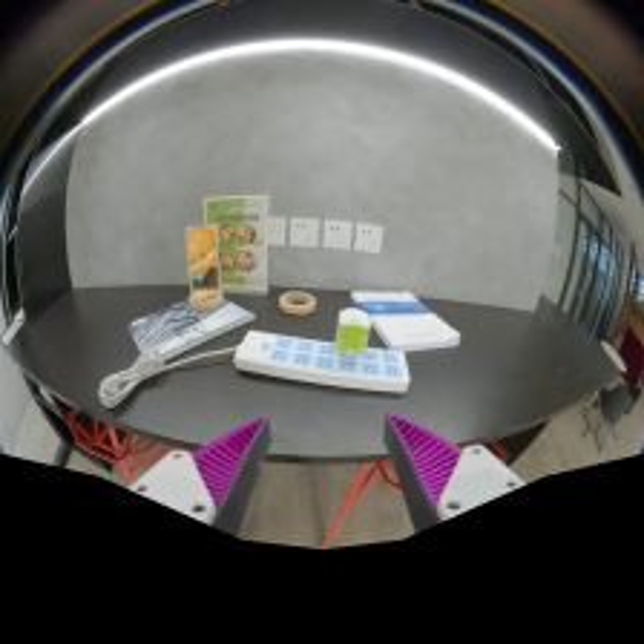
Let me know the length of the white power strip.

Maybe 12.7in.

Please tell me whether the dark table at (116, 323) or the white power strip is farther from the camera.

Probably the dark table.

Give the depth of the upright printed package relative to the camera.

The depth is 23.9in.

